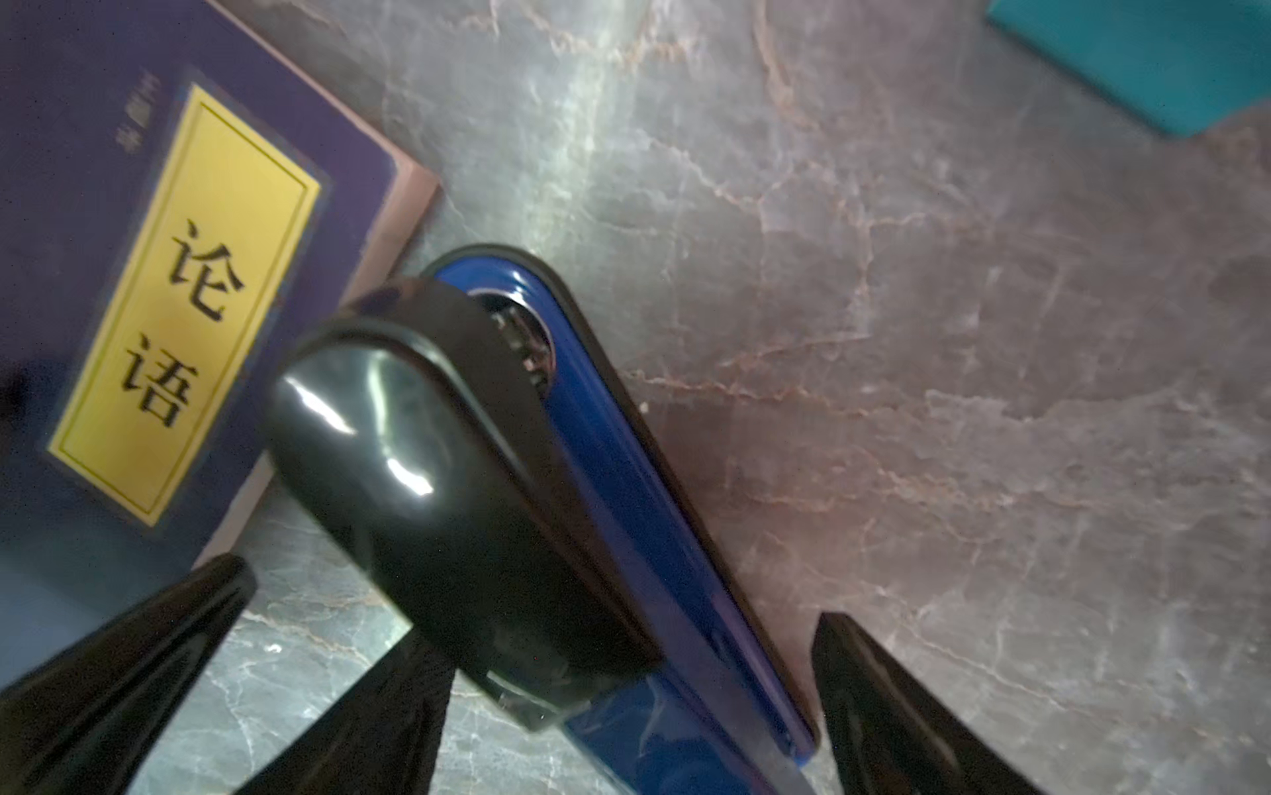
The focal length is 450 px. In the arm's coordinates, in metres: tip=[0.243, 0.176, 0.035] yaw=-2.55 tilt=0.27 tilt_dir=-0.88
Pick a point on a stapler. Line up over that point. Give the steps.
Stapler: pixel (426, 481)
Spot straight below the gripper: (630, 646)
Error right in the picture ≈ -0.024 m
Error up in the picture ≈ 0.047 m
Picture right, in the arm's axes = (cos(yaw), sin(yaw)) = (cos(-2.55), sin(-2.55)) = (-0.830, -0.558)
Picture up, in the arm's axes = (-sin(yaw), cos(yaw)) = (0.558, -0.830)
Move = error right * picture right + error up * picture up = -0.024 * (-0.830, -0.558) + 0.047 * (0.558, -0.830) = (0.046, -0.026) m
Target = tip + move = (0.243, 0.176) + (0.046, -0.026) = (0.289, 0.150) m
Distance to move = sqrt(0.046^2 + (-0.026)^2) = 0.053 m
Lined up before the move (within 0.02 m)? 0.053 >= 0.02, so no
